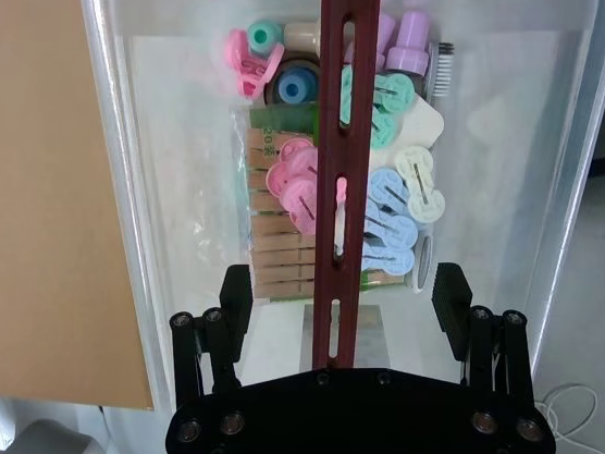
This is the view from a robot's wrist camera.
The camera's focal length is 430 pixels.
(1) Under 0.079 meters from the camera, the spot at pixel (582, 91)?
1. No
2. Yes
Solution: 1. No
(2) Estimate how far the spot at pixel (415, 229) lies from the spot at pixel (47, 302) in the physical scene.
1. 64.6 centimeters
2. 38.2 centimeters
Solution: 2. 38.2 centimeters
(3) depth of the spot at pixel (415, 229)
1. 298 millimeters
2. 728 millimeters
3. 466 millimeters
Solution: 1. 298 millimeters
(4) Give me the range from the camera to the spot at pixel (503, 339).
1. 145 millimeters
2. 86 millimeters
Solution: 1. 145 millimeters
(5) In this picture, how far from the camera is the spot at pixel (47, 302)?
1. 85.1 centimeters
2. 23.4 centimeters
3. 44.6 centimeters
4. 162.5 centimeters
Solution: 3. 44.6 centimeters
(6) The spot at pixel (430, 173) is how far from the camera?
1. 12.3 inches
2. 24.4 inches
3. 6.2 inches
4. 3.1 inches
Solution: 1. 12.3 inches
